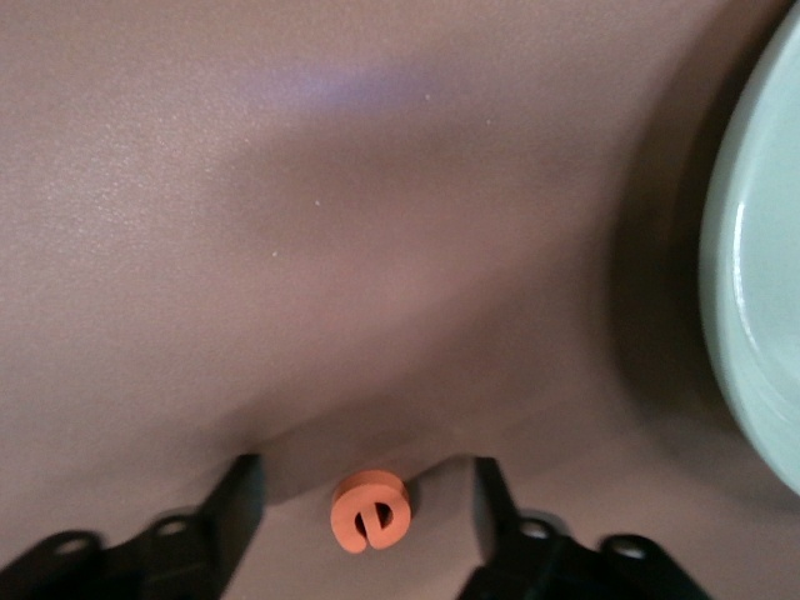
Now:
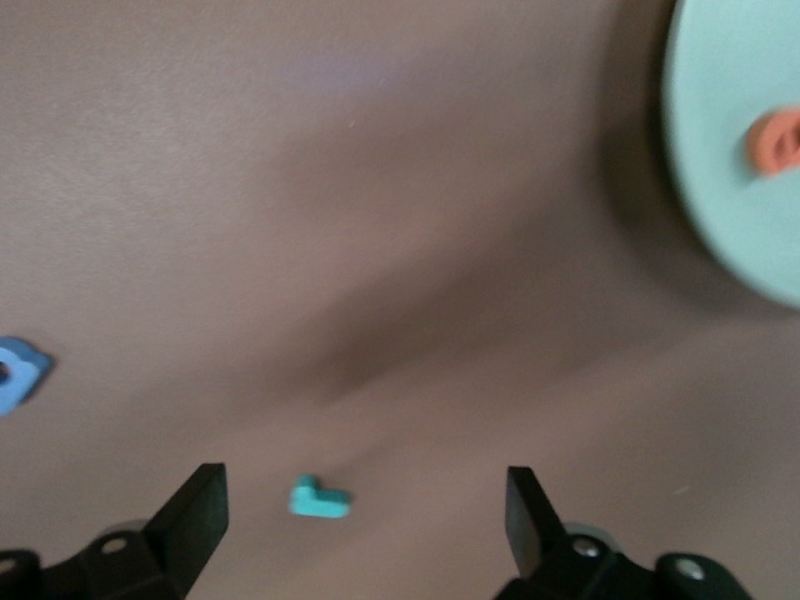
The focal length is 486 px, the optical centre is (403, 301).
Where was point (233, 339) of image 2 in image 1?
[105, 510]
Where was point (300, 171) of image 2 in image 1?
[203, 310]
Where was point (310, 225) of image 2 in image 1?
[214, 377]
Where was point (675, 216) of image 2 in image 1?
[704, 391]
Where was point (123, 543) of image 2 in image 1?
on the gripper
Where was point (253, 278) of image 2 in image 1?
[135, 437]
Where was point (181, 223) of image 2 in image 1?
[39, 364]
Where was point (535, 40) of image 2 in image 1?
[532, 162]
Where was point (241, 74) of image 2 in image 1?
[127, 181]
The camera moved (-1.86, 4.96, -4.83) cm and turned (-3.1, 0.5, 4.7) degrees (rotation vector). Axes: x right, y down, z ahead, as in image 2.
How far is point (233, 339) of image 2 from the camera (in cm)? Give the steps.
Match in image 1: (105, 510)
Lens distortion: small
Corrected for the turn = (105, 510) rotated by (3.1, -0.5, -4.7) degrees = (123, 504)
Disparity in y = 504 - 339 = 165 px
Pixels from centre = 504 - 301 = 203 px
Depth = (focal length · move down - pixels from centre · move ahead) / disparity = (486 · 4.96 - 203 · (-4.83)) / 165 = (2410.56 - (-980.49)) / 165 = 3391.05 / 165 = 20.6 cm
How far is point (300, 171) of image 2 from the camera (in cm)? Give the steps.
Match in image 1: (203, 310)
Lens distortion: small
Corrected for the turn = (203, 310) rotated by (3.1, -0.5, -4.7) degrees = (198, 300)
Disparity in y = 300 - 171 = 129 px
Pixels from centre = 300 - 301 = -1 px
Depth = (focal length · move down - pixels from centre · move ahead) / disparity = (486 · 4.96 - (-1) · (-4.83)) / 129 = (2410.56 - 4.83) / 129 = 2405.73 / 129 = 18.6 cm
